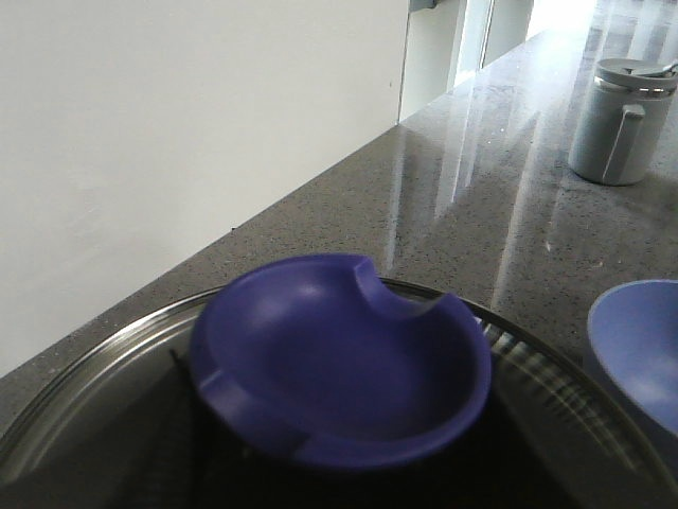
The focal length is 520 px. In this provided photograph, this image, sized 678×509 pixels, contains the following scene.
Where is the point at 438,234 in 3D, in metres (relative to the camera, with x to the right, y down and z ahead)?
(0.095, 0.001, 0.500)

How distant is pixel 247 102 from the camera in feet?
1.46

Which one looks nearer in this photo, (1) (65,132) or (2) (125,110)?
(1) (65,132)

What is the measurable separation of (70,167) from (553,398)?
0.32 m

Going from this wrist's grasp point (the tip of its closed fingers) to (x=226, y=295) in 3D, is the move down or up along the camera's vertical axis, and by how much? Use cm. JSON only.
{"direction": "up", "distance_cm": 1.9}

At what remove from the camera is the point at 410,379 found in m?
0.11

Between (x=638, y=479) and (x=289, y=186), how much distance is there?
1.612ft

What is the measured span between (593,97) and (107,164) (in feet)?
1.65

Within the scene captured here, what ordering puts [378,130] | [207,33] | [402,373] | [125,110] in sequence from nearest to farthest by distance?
[402,373], [125,110], [207,33], [378,130]

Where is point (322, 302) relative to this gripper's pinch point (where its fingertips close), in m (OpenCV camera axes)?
(-0.004, -0.017, 0.006)

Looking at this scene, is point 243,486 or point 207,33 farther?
point 207,33

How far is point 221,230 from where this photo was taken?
476 mm

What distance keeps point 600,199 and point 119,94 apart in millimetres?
485

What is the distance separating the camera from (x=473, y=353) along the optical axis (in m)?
0.11

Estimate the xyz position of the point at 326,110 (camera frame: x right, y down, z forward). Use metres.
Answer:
(-0.013, -0.131, 0.558)

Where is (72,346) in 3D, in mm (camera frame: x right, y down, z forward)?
(-182, 77, 360)

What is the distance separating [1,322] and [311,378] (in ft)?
0.96

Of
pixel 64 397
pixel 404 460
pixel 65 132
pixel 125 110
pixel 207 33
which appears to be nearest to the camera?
pixel 404 460

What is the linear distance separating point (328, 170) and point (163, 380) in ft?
1.68

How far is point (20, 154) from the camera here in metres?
0.30

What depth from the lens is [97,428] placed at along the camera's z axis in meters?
0.07

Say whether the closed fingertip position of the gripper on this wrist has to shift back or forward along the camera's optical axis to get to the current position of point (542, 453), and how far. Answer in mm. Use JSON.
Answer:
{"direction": "back", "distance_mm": 27}

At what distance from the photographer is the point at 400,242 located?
48.7cm

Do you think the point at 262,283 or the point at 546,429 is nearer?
the point at 546,429

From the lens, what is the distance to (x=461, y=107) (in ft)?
2.62

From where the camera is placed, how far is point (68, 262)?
0.35 m

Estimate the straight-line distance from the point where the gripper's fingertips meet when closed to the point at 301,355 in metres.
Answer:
0.01
